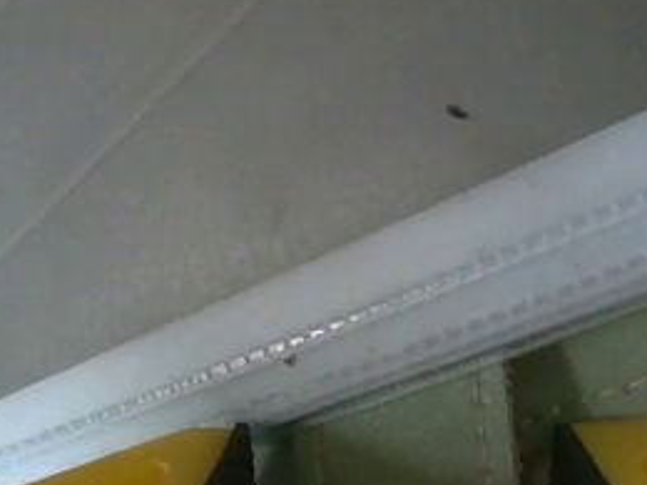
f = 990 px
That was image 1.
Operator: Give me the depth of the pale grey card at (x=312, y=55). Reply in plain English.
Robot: Roughly 9 cm from the viewpoint.
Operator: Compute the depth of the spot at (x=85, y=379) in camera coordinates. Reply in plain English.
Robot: The depth is 10 cm.
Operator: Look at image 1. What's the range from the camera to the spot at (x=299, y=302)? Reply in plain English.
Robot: Somewhere near 9 cm.
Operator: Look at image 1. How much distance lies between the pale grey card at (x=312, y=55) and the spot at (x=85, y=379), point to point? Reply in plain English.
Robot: Around 4 cm, point to point.
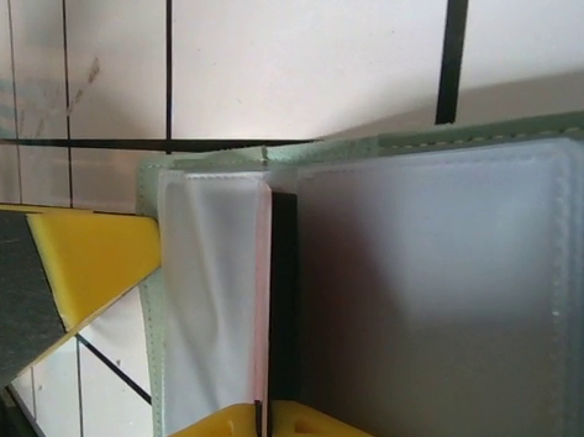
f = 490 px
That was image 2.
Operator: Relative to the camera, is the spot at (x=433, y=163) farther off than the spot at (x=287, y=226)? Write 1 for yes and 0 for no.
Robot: 0
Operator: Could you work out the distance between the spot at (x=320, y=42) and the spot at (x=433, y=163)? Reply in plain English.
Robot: It's about 5 cm.
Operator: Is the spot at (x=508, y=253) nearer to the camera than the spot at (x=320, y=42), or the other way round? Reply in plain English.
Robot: The spot at (x=508, y=253) is closest.
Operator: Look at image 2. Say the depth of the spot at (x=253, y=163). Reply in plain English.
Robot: Looks like 13 cm.
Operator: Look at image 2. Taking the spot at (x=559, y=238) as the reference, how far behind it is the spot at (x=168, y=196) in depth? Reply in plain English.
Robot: Something like 8 cm.
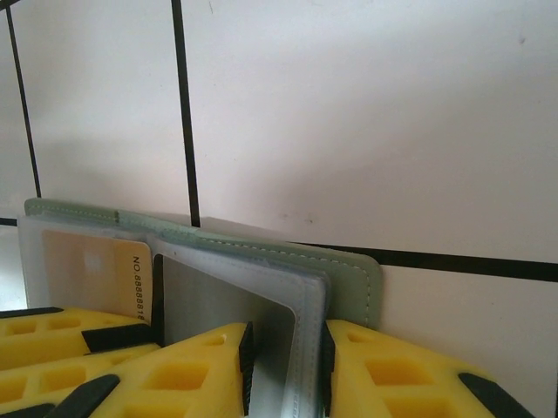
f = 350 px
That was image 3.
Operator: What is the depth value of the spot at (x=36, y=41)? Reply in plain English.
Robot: Roughly 14 cm.
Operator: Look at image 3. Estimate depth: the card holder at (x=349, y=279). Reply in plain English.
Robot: Depth: 9 cm.
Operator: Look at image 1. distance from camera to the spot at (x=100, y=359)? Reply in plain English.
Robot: Looks like 10 cm.
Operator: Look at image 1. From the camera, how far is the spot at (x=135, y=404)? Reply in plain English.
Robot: Roughly 10 cm.
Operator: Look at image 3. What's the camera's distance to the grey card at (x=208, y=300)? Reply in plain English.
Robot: 11 cm.
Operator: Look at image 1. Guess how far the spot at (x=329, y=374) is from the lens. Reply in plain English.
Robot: About 9 cm from the camera.
